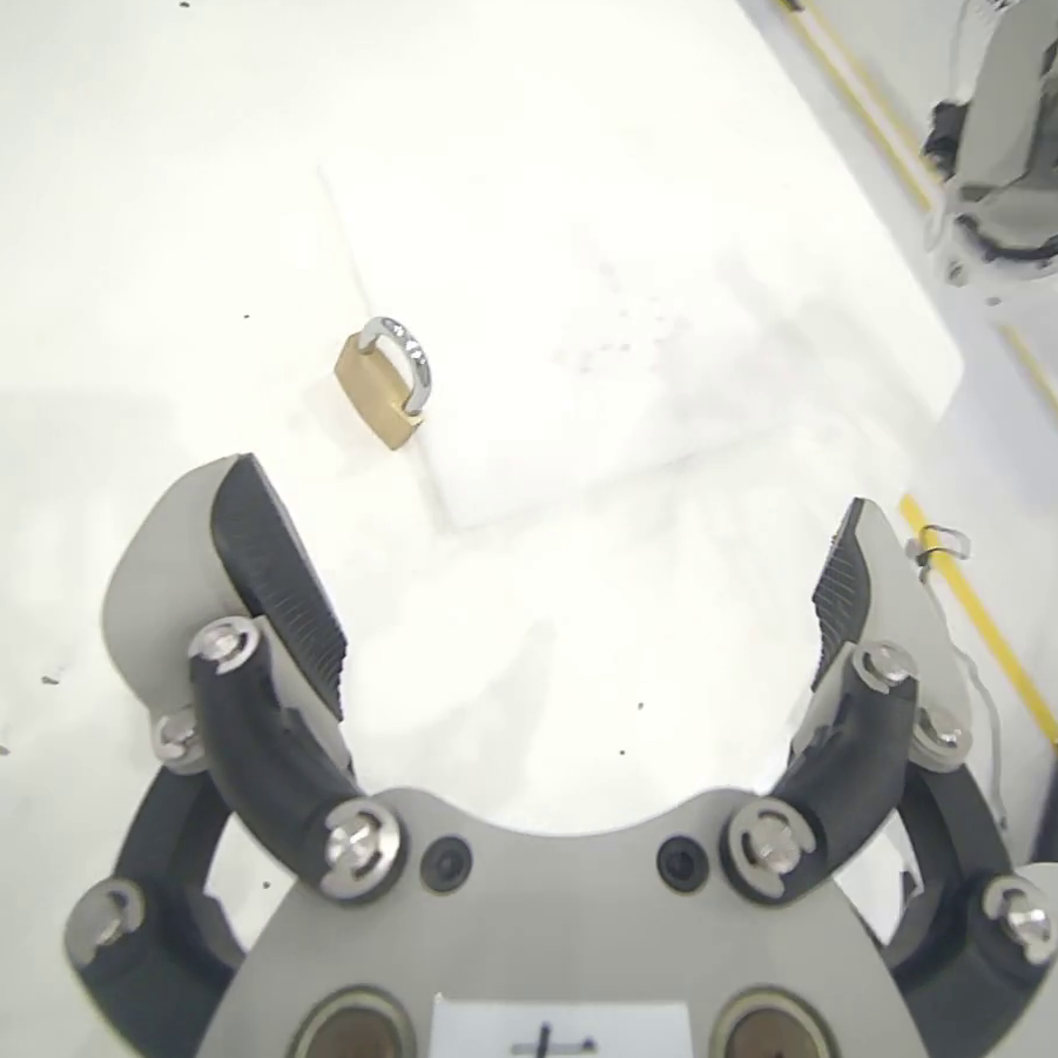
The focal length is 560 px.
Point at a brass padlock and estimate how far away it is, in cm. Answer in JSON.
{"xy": [388, 404], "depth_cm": 22.8}
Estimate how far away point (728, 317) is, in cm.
40.7
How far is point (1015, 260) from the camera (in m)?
0.272
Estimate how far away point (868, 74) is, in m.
2.397
